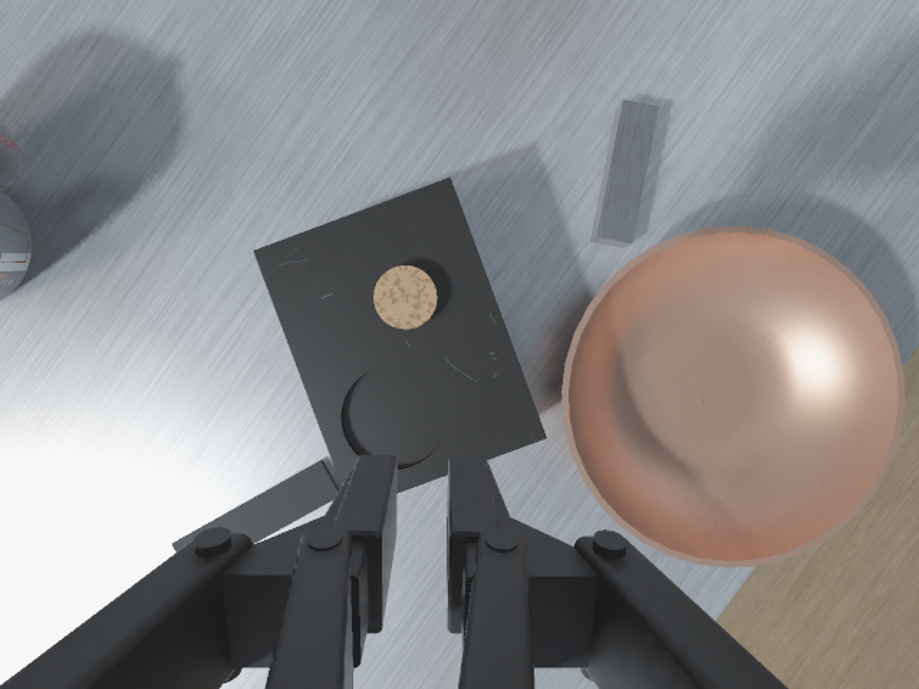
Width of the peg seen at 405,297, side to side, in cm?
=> 2.6 cm
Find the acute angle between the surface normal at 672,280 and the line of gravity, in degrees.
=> 43°
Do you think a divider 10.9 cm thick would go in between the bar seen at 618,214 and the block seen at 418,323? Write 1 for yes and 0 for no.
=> 0
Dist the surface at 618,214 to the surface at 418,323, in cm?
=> 11.9 cm
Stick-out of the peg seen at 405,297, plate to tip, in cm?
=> 0.6 cm
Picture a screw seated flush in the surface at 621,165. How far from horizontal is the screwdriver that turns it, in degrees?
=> 90°
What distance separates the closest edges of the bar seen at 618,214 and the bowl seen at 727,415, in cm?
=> 1.8 cm
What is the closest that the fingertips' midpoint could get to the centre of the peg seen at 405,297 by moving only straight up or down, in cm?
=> 5.1 cm
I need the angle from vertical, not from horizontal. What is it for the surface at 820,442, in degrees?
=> 41°
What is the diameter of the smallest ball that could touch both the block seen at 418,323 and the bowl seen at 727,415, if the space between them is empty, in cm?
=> 0.9 cm
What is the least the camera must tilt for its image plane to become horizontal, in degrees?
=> 1°
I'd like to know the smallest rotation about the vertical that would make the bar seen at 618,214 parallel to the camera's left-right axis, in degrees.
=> 79°
